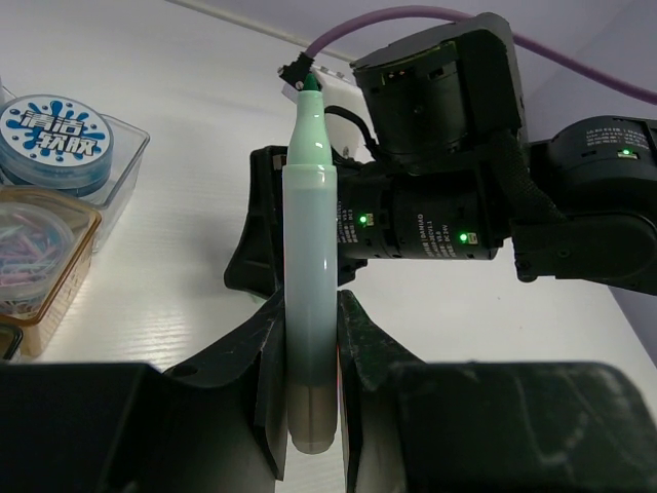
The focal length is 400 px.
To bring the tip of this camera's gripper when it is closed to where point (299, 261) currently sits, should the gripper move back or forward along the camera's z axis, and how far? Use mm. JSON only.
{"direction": "back", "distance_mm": 47}

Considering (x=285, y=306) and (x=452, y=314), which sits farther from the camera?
(x=452, y=314)

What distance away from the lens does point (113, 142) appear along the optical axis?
0.900ft

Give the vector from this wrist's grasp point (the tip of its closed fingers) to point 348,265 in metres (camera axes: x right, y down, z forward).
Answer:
(0.018, -0.007, 0.137)

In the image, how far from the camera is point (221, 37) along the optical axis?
50.7cm

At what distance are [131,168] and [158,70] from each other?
8.10 inches

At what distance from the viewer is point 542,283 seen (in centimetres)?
57.9

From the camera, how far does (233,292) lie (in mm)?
333

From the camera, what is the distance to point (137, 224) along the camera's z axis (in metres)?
0.322

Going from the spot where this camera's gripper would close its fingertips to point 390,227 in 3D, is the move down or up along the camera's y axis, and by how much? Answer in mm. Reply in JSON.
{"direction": "up", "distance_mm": 30}

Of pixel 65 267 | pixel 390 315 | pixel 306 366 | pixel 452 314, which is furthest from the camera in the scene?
pixel 452 314

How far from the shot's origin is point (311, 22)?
0.604 m

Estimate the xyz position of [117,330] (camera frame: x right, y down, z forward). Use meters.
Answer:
(-0.148, 0.054, 0.275)

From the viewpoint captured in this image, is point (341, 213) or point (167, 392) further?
point (341, 213)

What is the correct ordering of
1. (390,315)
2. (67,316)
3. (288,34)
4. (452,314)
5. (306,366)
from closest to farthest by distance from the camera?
1. (306,366)
2. (67,316)
3. (390,315)
4. (452,314)
5. (288,34)

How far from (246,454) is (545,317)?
1.862 feet

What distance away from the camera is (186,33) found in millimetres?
475

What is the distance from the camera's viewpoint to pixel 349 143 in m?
0.289

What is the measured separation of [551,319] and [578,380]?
58.5 cm

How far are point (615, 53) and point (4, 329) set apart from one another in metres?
0.960

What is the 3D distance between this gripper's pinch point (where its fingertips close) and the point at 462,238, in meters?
0.095

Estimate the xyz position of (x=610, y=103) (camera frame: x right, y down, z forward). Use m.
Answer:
(0.522, -0.279, 0.744)

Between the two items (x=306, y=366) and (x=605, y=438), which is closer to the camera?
(x=605, y=438)

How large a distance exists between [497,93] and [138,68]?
37.9 cm

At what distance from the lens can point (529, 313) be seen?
52.4 centimetres

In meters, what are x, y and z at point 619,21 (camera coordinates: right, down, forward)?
(0.528, -0.424, 0.730)

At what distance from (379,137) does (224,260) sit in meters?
0.197
